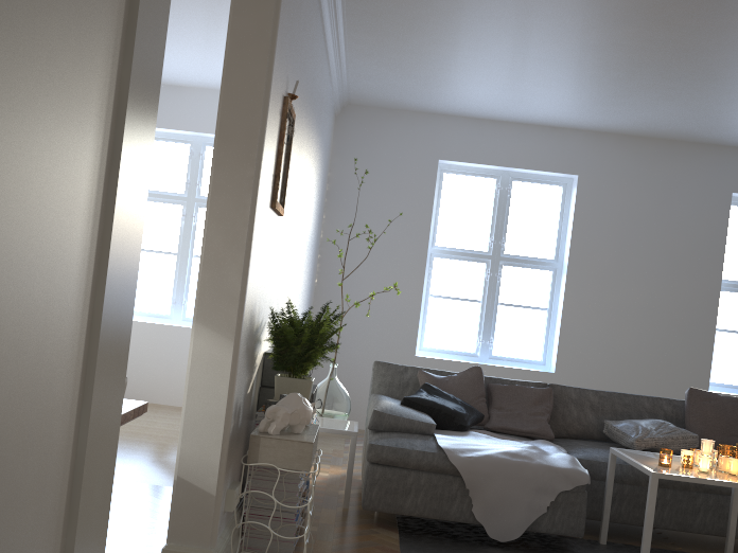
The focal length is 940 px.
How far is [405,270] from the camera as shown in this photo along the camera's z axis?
8.17 metres

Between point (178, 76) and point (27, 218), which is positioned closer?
point (27, 218)

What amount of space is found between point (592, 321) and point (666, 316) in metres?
0.63

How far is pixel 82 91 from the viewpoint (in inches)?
35.7

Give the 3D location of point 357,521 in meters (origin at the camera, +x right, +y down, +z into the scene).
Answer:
(-0.06, 1.23, 4.70)

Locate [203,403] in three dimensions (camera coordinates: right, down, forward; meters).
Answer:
(-0.58, 0.45, 3.27)

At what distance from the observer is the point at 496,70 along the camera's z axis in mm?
6530

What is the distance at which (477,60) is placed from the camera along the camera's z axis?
634 centimetres

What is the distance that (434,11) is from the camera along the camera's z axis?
5387mm

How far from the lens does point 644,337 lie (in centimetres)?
816

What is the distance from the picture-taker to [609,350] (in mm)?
8160

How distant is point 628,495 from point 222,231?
289cm

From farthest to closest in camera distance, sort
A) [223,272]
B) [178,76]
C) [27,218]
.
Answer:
[178,76], [223,272], [27,218]

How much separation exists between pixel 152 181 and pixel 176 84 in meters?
0.91

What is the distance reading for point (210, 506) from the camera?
3.26 m

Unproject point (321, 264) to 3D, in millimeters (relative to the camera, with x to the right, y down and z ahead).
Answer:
(-412, -105, 8161)

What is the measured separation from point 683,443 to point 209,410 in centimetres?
319

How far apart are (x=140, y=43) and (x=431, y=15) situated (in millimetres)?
4620

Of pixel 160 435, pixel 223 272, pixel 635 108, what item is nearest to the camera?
pixel 223 272

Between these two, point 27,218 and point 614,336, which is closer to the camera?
point 27,218

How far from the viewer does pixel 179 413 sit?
25.3 feet

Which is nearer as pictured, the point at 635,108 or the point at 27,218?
the point at 27,218

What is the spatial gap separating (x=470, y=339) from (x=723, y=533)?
3599 mm
